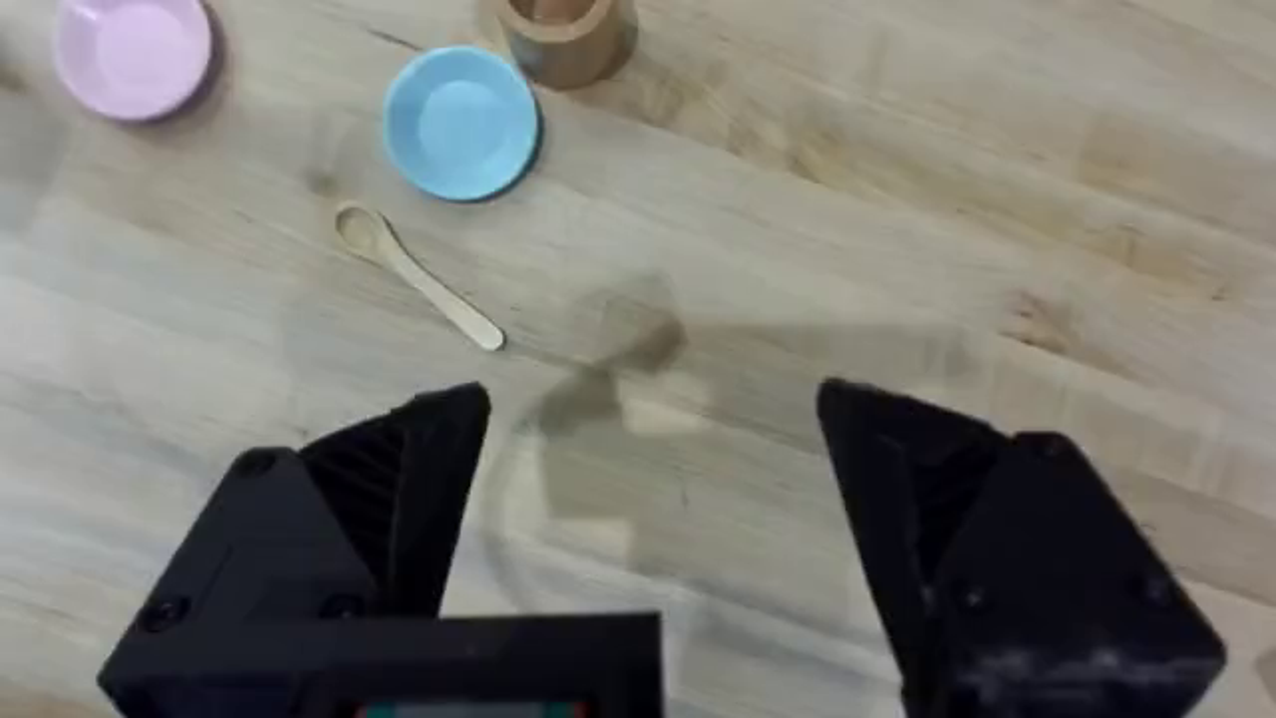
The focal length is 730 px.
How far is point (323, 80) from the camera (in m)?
0.385
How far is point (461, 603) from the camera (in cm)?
38.4
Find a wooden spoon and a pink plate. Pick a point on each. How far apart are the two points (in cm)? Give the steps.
Wooden spoon: pixel (421, 276), depth ≈ 38.2 cm
Pink plate: pixel (132, 50), depth ≈ 37.6 cm
Offset across the image ≈ 18.8 cm
Depth offset = 38.2 − 37.6 = 0.6 cm
Distance = √(offset across the image² + depth offset²) = √(18.8² + 0.6²) = 18.8 cm
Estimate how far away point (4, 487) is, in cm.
37.8
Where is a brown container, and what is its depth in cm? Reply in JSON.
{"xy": [569, 30], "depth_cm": 32.9}
